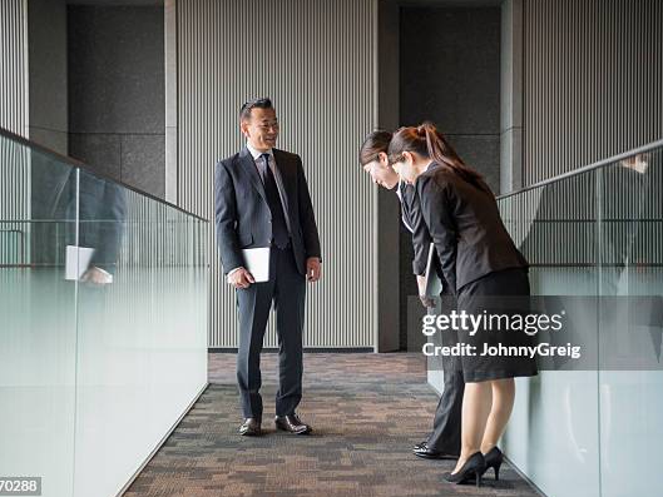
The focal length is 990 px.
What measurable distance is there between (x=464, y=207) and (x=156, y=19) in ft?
21.5

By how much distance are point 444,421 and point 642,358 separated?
5.07 feet

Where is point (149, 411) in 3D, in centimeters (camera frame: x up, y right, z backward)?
(-60, -67, -361)

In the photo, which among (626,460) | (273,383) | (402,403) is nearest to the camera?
(626,460)

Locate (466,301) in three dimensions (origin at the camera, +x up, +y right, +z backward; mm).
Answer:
(-164, 421, -3068)

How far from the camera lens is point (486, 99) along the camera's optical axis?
8.90 metres

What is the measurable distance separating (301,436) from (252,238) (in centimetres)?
87

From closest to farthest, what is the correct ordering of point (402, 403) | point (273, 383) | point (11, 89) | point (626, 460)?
point (626, 460)
point (402, 403)
point (273, 383)
point (11, 89)

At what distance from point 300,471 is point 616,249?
1560 millimetres

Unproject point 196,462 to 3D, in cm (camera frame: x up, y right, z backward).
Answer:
(-79, -50, -365)

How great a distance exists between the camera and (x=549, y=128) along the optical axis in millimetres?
8440

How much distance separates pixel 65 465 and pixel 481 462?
4.70ft

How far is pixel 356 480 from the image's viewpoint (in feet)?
11.0

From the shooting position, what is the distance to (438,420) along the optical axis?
3679mm

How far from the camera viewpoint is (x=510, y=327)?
3.07 m

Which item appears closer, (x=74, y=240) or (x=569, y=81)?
(x=74, y=240)

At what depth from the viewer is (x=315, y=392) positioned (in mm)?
5751

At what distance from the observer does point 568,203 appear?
2864 mm

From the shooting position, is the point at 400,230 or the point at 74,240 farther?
the point at 400,230

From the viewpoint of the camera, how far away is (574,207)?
279 cm

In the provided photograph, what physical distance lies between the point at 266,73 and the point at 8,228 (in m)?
6.88

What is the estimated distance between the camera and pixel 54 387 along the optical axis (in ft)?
7.16

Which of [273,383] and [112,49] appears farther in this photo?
[112,49]
